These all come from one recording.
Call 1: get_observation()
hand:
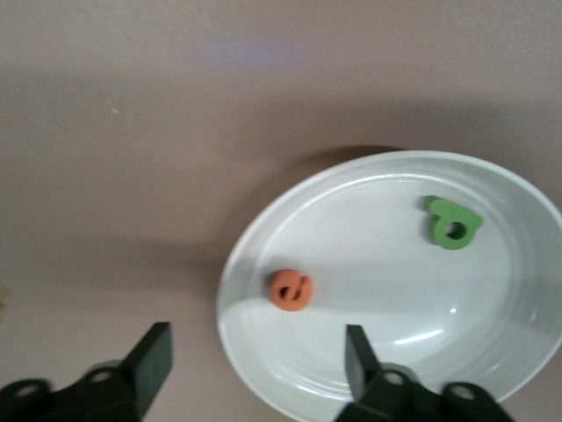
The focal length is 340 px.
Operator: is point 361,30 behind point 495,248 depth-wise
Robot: no
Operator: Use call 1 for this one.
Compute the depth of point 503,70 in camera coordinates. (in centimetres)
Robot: approx. 16.2 centimetres
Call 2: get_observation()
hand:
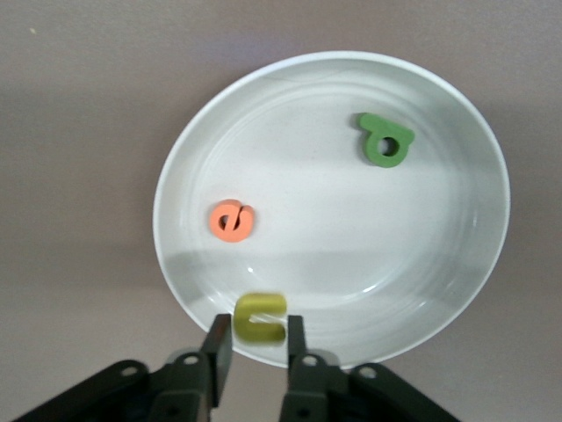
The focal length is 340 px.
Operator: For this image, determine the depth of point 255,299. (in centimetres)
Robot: approx. 14.8 centimetres
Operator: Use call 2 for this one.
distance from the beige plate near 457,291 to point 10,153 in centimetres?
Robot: approx. 28.2 centimetres
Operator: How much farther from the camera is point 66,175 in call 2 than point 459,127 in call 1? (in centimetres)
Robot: 2.7 centimetres
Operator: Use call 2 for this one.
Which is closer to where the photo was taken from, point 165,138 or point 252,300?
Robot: point 252,300
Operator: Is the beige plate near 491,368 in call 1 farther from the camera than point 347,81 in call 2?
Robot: yes
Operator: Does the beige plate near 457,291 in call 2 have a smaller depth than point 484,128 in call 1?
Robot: no
